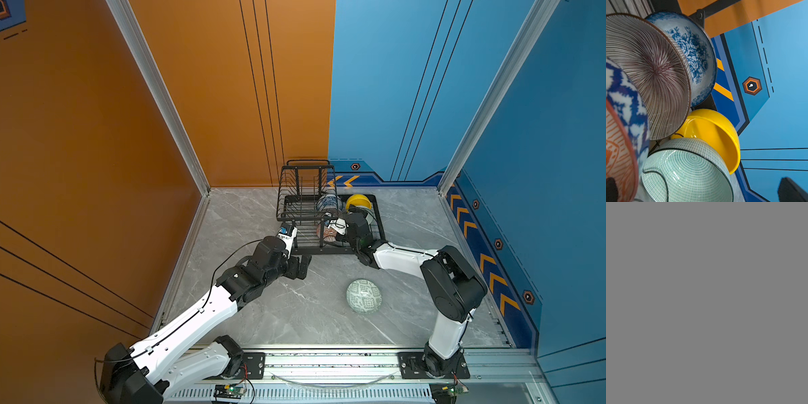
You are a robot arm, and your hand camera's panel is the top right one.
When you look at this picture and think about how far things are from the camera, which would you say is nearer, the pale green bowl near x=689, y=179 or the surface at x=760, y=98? The pale green bowl near x=689, y=179.
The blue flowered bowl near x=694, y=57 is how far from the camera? ~0.235 meters.
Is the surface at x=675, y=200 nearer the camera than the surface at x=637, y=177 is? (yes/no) No.
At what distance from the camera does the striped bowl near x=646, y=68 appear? ~0.190 meters.
